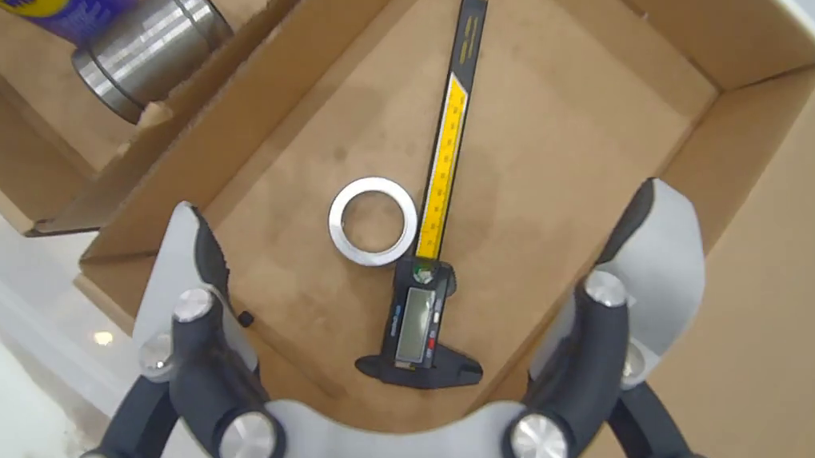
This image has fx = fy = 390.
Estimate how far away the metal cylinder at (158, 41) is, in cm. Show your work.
Real size ≈ 7.0 cm
Opposite edges: (96, 94), (209, 0)
Apparent size = √((209 − 96)² + (94 − 0)²) = 147 px
Depth = focal length × real size ÷ apparent size = 390 × 7.0 ÷ 147 = 18.6 cm
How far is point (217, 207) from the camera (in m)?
0.222
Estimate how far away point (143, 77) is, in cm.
18.0
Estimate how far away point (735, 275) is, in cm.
17.7
